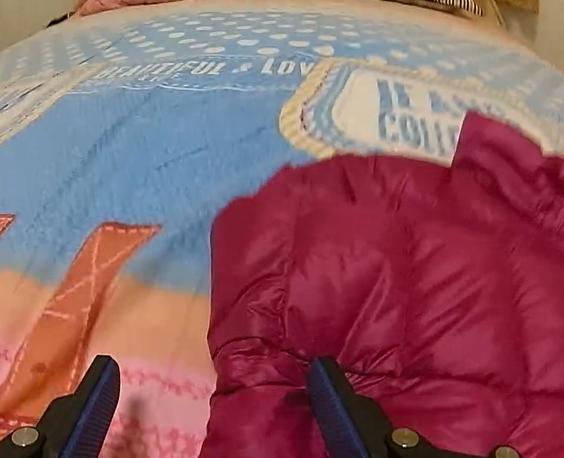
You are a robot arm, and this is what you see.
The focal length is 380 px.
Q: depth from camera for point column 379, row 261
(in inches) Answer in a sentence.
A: In camera coordinates, point column 379, row 261 has a depth of 5.3in.
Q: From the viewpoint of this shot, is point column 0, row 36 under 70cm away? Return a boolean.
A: False
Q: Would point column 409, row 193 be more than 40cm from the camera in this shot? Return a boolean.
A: False
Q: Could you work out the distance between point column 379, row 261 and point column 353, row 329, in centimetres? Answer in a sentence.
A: Measured in 3D, the distance from point column 379, row 261 to point column 353, row 329 is 2.7cm.
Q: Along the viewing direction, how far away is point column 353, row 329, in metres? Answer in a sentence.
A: Seen from the camera, point column 353, row 329 lies at a depth of 0.123m.
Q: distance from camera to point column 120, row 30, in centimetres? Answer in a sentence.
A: The estimated depth of point column 120, row 30 from the camera is 67.7cm.
